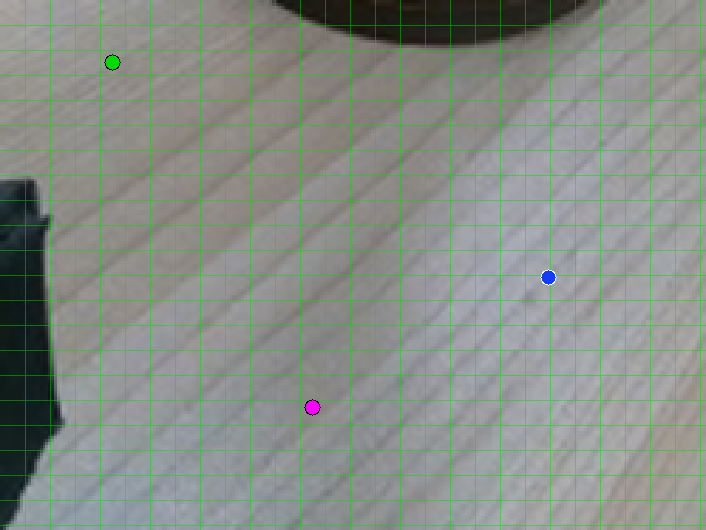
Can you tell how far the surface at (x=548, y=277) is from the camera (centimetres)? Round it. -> 20 centimetres
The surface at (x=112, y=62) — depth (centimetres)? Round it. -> 21 centimetres
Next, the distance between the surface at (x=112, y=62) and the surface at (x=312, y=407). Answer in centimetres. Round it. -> 8 centimetres
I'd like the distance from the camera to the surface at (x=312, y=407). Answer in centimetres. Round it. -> 18 centimetres
